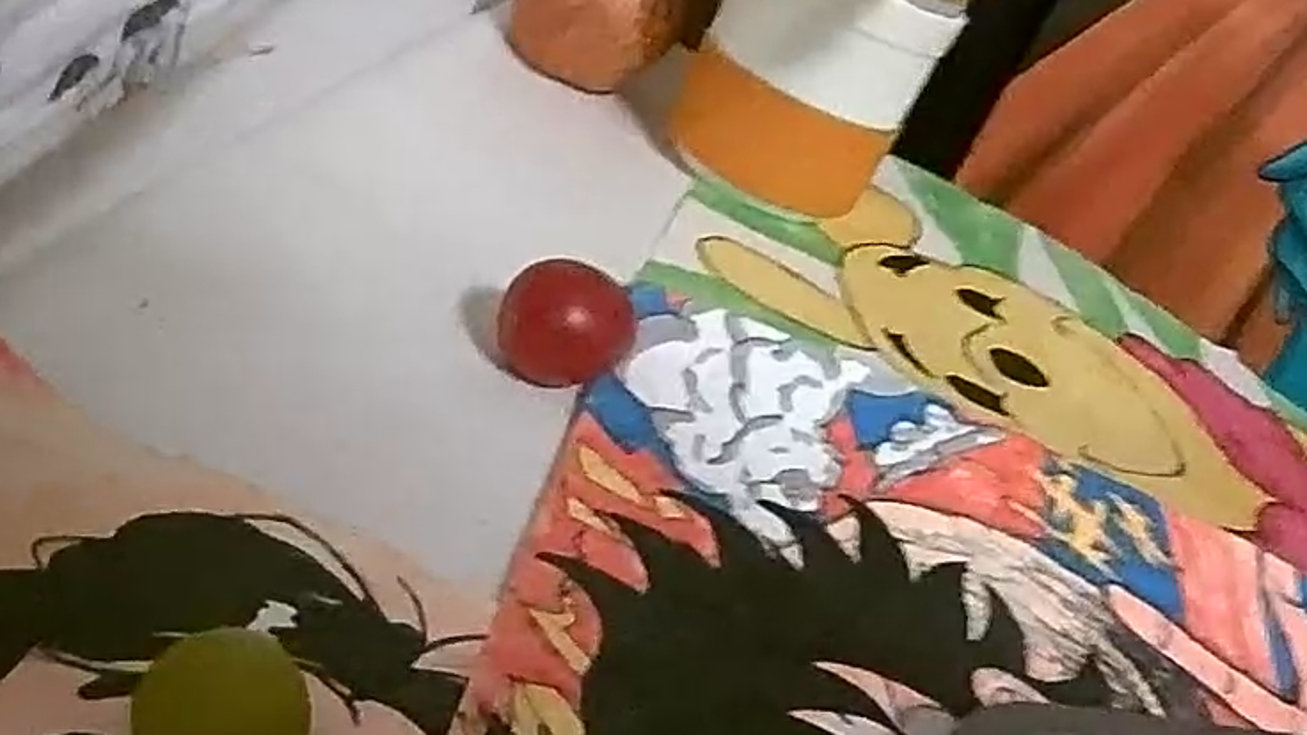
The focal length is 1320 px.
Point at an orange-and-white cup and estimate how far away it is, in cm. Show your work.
Pixel: (819, 54)
Edge pixels: (716, 17), (908, 109)
Size in pixels = sqrt((908 - 716)**2 + (109 - 17)**2) = 213 px
Real size ~ 7.6 cm
Depth = focal length * real size / size in pixels = 1320 * 7.6 / 213 = 47.1 cm
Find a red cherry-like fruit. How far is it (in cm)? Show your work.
Pixel: (562, 318)
Edge pixels: (496, 323), (634, 323)
Size in pixels = 634 - 496 = 138 px
Real size ~ 3.3 cm
Depth = focal length * real size / size in pixels = 1320 * 3.3 / 138 = 31.6 cm
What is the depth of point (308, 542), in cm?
23.4
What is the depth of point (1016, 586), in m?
0.32
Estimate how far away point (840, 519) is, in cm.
31.5
